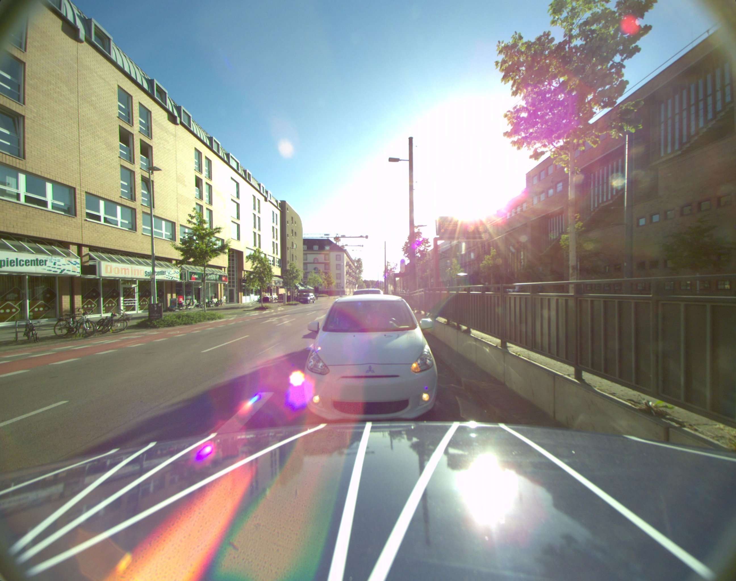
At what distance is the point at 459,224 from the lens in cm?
846

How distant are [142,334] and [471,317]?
15.2 metres

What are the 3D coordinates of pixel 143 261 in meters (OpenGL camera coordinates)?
(-17.49, 2.49, -20.01)

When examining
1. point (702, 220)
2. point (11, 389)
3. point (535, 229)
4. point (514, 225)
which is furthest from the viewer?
point (514, 225)

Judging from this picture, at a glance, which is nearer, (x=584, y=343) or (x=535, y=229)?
(x=584, y=343)

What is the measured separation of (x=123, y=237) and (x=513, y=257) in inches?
2252

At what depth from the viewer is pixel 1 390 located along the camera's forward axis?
16.5ft

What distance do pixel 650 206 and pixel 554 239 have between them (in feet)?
49.0

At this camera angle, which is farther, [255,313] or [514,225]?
[514,225]

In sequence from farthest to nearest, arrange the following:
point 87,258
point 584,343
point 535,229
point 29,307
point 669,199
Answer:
point 535,229
point 669,199
point 87,258
point 29,307
point 584,343

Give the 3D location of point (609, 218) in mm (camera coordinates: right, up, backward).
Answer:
(30706, 9634, -33102)

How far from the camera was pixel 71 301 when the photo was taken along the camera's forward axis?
1568cm

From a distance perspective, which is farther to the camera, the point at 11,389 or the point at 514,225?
the point at 514,225

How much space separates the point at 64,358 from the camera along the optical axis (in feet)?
25.0

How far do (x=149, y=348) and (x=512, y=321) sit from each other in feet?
35.4

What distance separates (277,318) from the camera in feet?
59.4

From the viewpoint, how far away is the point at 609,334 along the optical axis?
2132 mm

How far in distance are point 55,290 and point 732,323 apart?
30.9 metres

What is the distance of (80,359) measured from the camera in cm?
740

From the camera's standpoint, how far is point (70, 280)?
51.3 feet

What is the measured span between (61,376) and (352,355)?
24.3 feet

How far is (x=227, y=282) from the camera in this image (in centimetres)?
3029

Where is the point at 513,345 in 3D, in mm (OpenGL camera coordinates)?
(2017, -730, -3612)
